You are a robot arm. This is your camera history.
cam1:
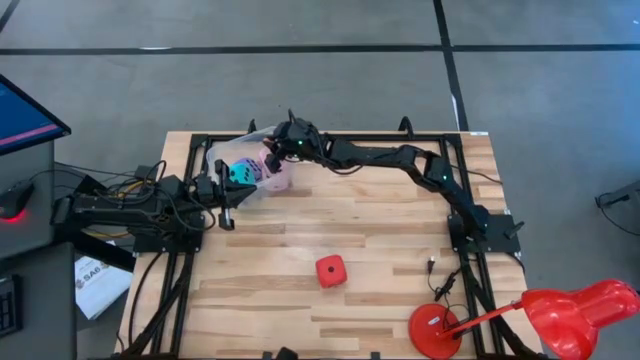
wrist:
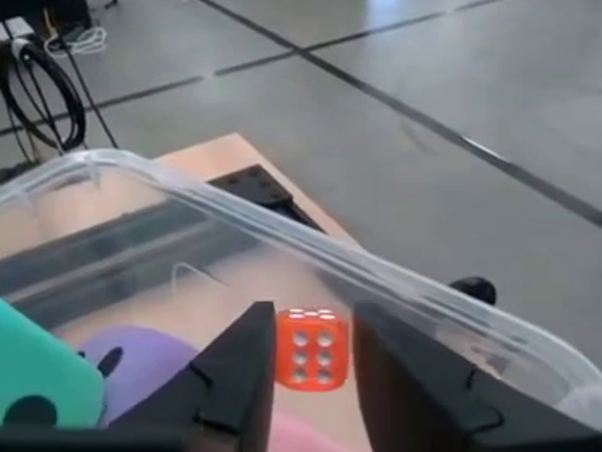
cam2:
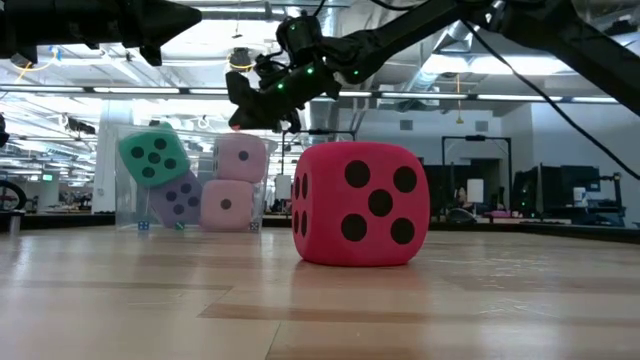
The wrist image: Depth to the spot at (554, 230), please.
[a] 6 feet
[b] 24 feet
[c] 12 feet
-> [a]
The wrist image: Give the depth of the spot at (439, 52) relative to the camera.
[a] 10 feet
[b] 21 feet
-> [a]
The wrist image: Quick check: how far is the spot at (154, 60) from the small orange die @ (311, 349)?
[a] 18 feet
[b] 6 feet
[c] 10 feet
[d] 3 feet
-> [c]
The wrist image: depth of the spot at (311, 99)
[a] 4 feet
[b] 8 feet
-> [b]
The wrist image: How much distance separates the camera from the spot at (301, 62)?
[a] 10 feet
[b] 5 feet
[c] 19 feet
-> [a]
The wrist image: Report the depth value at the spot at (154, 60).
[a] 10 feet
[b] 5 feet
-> [a]
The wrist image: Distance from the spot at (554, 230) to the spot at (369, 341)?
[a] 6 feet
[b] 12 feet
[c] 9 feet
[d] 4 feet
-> [a]
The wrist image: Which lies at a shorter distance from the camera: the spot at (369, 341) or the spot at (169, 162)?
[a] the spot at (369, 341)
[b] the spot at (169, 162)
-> [a]
